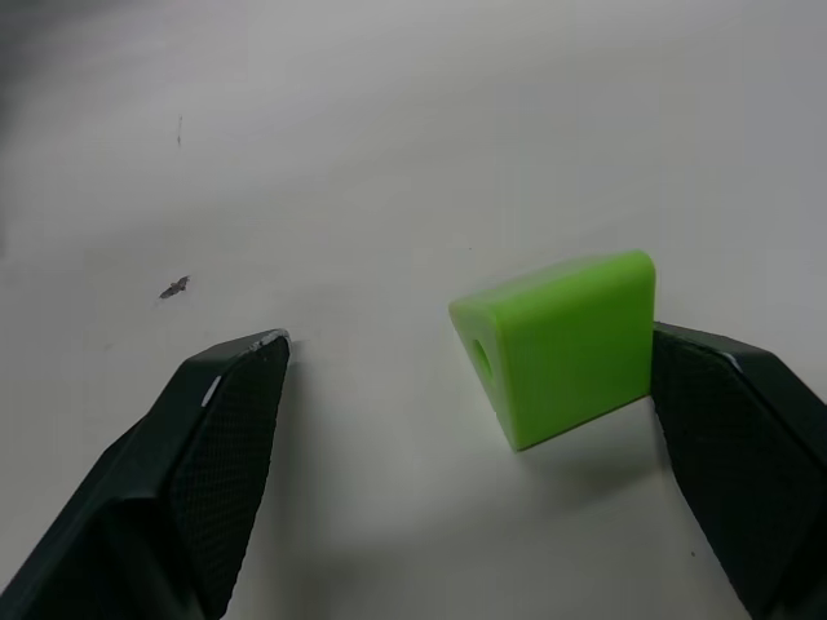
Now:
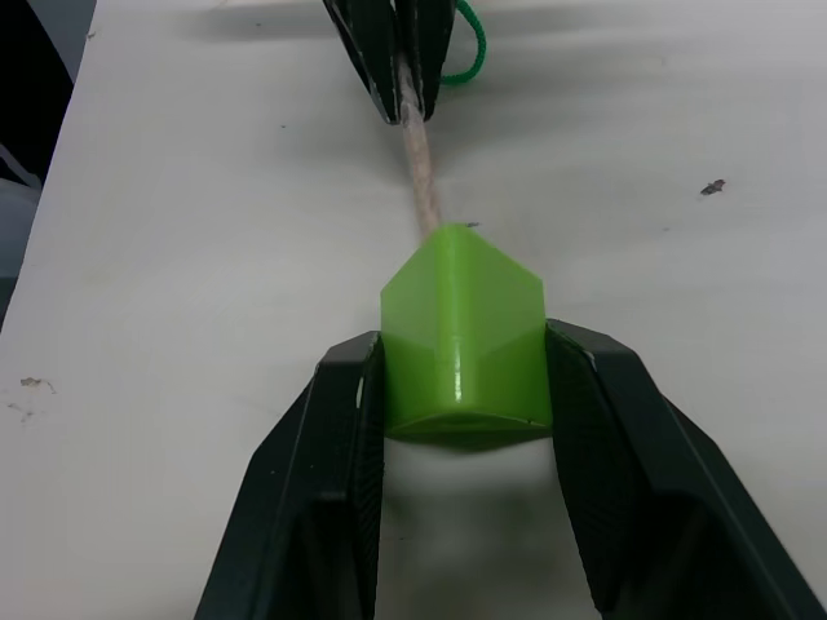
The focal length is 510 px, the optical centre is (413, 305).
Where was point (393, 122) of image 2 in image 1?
out of view
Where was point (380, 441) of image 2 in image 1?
on the gripper
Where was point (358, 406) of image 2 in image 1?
on the gripper
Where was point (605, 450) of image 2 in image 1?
on the gripper
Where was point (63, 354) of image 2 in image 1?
out of view
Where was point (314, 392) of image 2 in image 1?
on the gripper
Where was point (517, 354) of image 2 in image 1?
out of view
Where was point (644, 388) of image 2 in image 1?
on the gripper
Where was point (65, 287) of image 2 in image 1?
out of view
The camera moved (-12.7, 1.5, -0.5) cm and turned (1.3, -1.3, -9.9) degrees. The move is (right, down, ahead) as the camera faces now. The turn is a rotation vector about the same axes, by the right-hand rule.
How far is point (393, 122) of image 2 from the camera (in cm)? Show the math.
Match in image 1: out of view, so can't triangulate
Depth by eye ≈ 10.9 cm
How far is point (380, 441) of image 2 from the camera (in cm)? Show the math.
Match in image 1: it moves with the camera, so can't triangulate
Depth by eye ≈ 8.1 cm
